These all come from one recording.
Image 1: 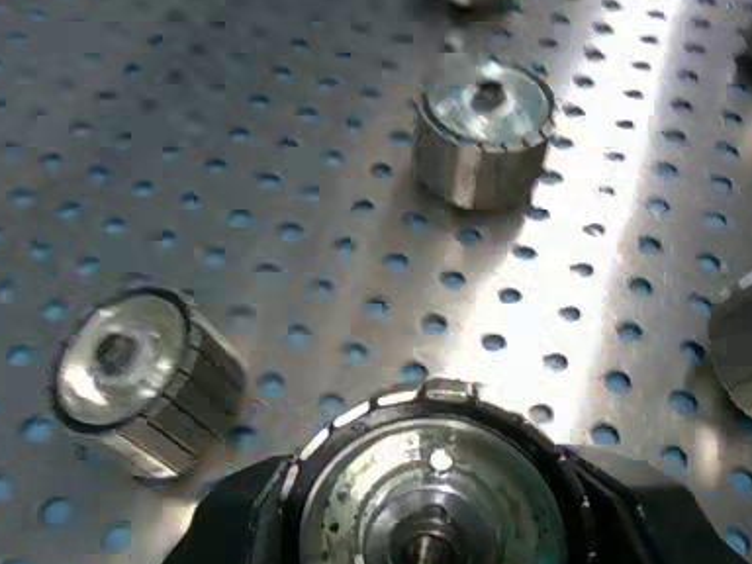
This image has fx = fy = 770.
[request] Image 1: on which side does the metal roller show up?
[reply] left
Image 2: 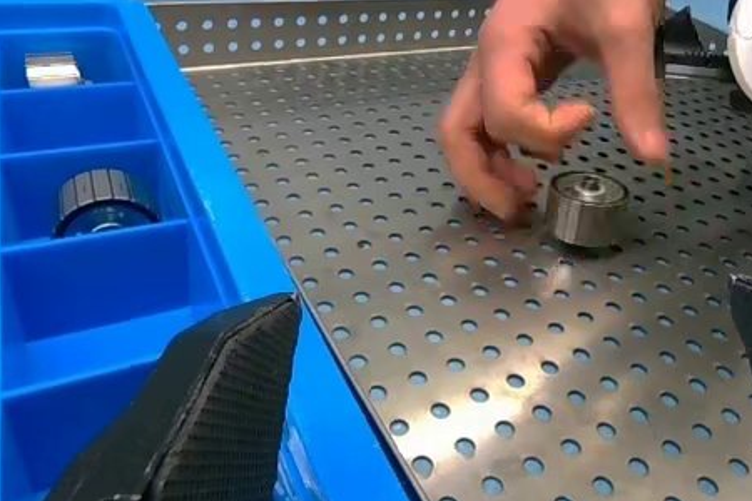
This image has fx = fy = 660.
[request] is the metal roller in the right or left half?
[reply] right
